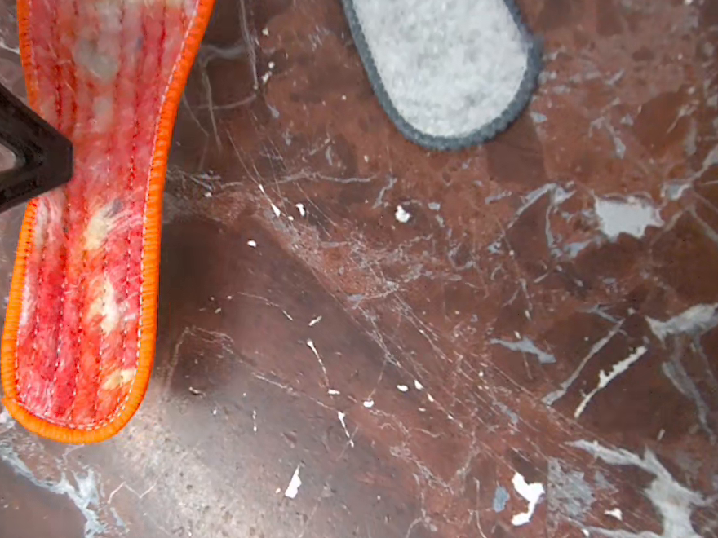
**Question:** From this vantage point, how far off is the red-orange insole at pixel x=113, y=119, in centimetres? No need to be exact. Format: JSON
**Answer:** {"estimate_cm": 20}

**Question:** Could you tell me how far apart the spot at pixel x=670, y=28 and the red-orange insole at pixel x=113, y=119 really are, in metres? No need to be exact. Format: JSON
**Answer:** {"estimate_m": 0.21}

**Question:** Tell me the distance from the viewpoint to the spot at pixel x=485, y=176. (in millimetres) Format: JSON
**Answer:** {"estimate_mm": 233}

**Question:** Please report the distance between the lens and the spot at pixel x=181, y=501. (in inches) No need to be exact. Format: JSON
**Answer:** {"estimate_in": 9}

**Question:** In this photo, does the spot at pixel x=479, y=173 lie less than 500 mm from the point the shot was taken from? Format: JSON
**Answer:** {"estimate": true}

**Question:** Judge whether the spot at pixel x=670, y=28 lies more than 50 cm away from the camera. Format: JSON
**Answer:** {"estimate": false}

